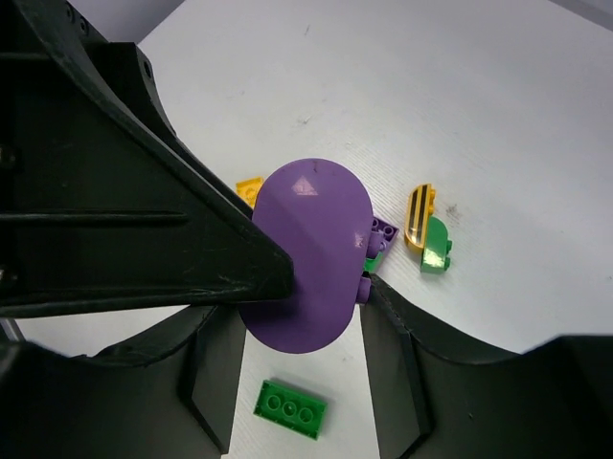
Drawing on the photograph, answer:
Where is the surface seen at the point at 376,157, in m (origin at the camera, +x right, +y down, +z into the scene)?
(0.078, -0.075, 0.402)

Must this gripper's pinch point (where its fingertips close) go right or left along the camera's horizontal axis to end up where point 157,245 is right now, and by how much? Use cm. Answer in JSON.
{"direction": "left", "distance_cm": 3.9}

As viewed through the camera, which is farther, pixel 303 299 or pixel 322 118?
pixel 322 118

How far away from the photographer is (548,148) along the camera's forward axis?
1.194 feet

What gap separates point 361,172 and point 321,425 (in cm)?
24.9

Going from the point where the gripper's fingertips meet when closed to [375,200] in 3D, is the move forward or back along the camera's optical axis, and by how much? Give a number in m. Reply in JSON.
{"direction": "forward", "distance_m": 0.239}

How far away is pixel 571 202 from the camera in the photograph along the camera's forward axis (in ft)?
1.134

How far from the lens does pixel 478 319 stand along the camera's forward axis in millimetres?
335

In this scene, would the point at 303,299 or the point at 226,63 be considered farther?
the point at 226,63

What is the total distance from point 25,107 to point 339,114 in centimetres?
36.4

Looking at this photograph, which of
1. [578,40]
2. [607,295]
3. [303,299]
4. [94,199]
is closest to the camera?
[94,199]

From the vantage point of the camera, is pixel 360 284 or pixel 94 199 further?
pixel 360 284

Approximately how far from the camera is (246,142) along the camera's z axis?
44.3cm

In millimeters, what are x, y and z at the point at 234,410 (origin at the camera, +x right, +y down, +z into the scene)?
(-22, 57, 118)

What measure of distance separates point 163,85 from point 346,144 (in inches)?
10.51

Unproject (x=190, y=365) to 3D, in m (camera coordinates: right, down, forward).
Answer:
(-0.023, 0.028, 0.077)

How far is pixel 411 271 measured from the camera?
1.183 feet

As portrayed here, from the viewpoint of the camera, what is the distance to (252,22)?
0.495 meters

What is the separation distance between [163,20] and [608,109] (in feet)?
1.901

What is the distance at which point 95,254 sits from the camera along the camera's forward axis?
0.099m

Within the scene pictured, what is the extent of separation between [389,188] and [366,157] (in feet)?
0.145

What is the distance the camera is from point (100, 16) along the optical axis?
50.6 centimetres

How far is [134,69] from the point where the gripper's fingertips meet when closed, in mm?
113

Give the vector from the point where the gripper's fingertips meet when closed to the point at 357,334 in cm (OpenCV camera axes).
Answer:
(5.1, 7.9, 20.6)

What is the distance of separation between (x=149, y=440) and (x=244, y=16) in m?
0.543

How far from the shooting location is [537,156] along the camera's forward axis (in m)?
0.364

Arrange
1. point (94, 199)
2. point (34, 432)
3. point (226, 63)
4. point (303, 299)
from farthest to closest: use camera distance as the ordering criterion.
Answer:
point (226, 63), point (303, 299), point (94, 199), point (34, 432)
